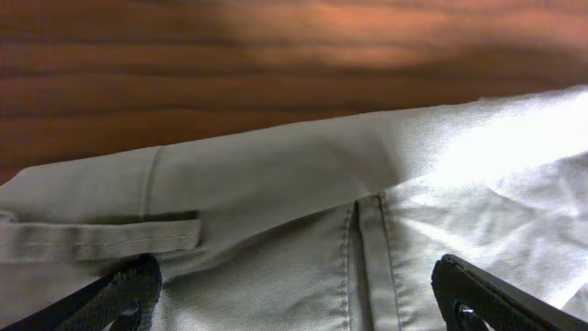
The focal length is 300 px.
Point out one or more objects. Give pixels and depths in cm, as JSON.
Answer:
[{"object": "table", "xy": [368, 37], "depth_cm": 12.8}]

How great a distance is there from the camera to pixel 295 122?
0.387 ft

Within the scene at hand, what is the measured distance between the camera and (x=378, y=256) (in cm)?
14.0

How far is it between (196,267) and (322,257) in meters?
0.051

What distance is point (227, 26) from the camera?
104 millimetres

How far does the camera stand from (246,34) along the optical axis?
10.7cm

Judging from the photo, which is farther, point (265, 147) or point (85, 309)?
point (265, 147)

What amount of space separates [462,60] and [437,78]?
2.0 centimetres

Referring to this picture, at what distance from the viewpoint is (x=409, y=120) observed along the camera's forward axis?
0.459ft

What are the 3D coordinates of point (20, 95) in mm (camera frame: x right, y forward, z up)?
(-77, 83, 20)

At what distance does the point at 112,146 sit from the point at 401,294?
13.8 cm

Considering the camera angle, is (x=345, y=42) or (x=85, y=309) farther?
(x=345, y=42)

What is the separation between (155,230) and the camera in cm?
9.8

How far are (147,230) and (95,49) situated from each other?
0.190 ft

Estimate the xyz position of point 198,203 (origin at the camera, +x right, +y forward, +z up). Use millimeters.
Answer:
(-34, 104, -13)

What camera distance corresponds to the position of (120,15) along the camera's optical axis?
91 millimetres

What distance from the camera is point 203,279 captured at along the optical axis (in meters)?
0.109

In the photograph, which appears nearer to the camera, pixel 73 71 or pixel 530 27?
pixel 73 71
